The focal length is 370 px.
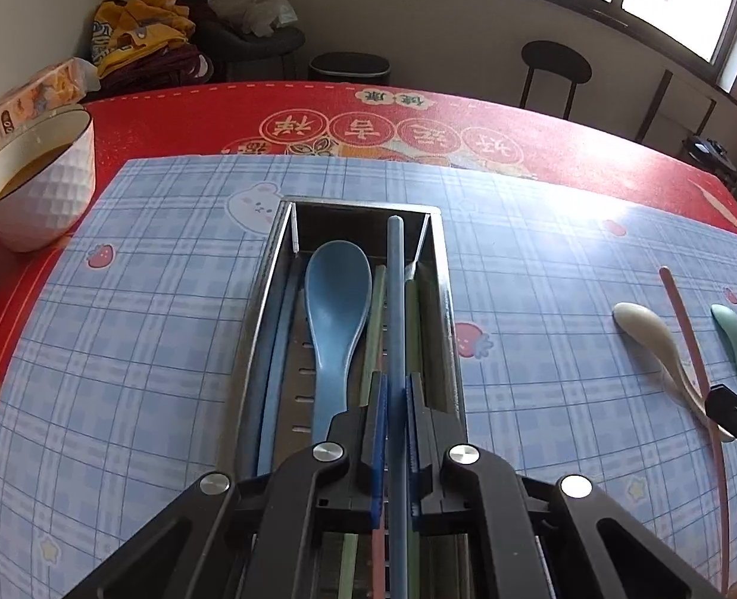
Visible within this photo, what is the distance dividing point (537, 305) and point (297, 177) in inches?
8.31

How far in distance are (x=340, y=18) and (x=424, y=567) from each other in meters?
1.206

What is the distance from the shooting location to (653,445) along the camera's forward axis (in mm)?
165

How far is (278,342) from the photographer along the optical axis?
0.628 ft

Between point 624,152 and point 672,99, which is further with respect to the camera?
point 672,99

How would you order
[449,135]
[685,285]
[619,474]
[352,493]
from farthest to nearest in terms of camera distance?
[449,135] > [685,285] > [619,474] > [352,493]

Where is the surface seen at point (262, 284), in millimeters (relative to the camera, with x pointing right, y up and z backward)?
(-50, 7, -170)

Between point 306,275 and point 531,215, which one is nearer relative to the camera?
point 306,275

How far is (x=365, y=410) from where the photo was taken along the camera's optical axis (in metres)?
0.100

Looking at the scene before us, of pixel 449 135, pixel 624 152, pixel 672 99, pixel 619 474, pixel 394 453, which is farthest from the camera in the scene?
pixel 672 99

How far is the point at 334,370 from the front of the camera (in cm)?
16.8

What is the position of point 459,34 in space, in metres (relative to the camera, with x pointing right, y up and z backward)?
(0.268, 0.816, -0.888)

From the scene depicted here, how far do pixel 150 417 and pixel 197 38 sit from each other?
2.790 feet

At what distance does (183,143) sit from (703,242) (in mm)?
616

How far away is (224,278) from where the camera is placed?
8.64 inches

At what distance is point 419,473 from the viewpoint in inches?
2.98

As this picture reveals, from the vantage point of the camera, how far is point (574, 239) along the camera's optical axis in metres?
0.274

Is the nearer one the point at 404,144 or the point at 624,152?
the point at 404,144

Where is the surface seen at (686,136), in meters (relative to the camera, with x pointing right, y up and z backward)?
(1.379, 0.711, -1.027)

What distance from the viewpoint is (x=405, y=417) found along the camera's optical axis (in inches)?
4.43

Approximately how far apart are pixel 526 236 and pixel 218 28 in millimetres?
833

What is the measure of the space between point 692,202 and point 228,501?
0.617m

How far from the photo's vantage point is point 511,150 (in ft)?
1.178
